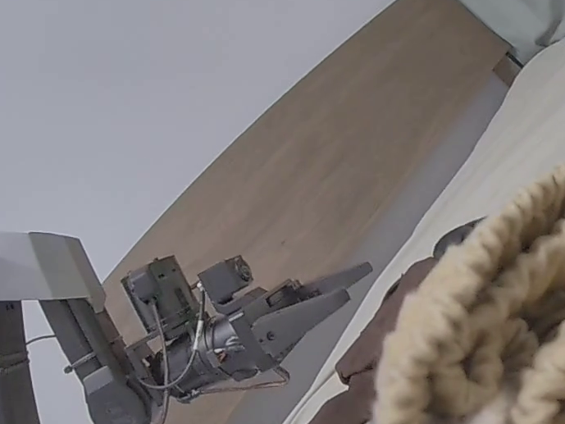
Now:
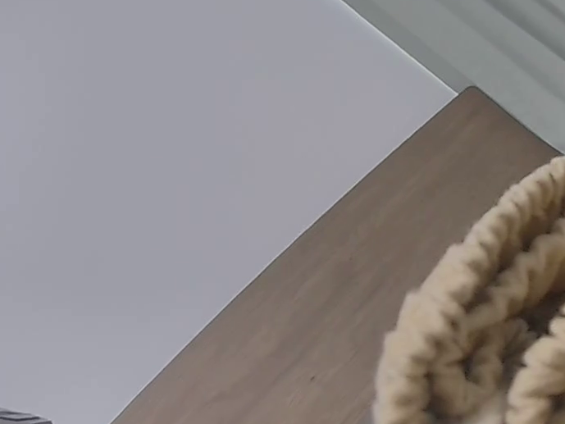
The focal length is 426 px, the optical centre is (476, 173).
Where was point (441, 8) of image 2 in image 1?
out of view
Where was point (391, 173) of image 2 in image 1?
[352, 55]
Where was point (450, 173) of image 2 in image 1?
[407, 57]
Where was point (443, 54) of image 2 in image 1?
out of view
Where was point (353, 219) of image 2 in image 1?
[316, 96]
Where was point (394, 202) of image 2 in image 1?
[355, 81]
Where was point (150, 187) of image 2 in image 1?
[114, 69]
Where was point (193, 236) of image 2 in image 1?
[159, 115]
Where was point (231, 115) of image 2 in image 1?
out of view
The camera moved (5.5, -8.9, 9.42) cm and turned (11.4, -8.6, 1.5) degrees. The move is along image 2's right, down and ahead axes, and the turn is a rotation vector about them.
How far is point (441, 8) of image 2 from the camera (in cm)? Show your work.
Match in image 1: out of view, so can't triangulate
Depth ≈ 128.0 cm
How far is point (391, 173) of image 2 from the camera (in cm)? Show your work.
Match in image 1: (352, 55)
Lens distortion: too large to triangulate
Depth ≈ 117.5 cm
